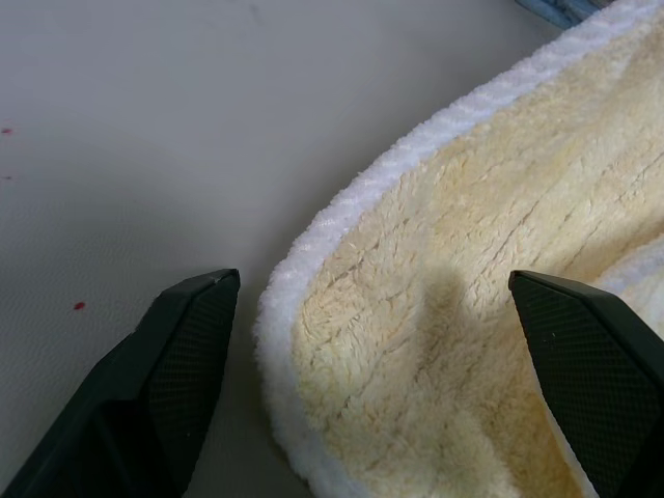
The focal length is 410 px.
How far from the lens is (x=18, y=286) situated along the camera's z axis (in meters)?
0.09

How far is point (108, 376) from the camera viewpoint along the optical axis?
2.39 inches

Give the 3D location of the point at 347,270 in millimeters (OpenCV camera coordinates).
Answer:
(4, 4, 96)

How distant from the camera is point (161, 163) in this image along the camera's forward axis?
0.368 ft

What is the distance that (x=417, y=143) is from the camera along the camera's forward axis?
92mm

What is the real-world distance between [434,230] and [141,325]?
0.07 meters

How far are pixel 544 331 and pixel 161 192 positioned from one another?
0.319 feet

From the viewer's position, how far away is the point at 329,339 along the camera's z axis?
0.09 metres

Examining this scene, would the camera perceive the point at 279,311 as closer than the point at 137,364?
No

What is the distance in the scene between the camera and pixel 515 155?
4.59 inches

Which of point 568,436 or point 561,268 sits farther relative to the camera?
point 561,268

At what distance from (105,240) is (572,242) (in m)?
0.13

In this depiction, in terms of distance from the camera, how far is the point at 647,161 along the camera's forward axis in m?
0.14

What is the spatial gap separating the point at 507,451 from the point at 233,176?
0.328ft

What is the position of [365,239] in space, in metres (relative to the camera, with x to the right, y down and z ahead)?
(0.008, -0.003, 0.098)

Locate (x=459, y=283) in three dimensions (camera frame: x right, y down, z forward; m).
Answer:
(0.034, 0.008, 0.109)

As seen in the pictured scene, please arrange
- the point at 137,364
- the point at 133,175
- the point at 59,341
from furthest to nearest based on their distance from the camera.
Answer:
1. the point at 133,175
2. the point at 59,341
3. the point at 137,364

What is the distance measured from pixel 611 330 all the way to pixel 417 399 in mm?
42

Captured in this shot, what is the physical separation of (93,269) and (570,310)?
3.98 inches

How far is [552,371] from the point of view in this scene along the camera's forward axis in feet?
0.27

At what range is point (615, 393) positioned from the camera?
0.216 ft

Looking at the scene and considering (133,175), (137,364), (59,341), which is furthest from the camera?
(133,175)

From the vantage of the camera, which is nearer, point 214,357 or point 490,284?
point 214,357
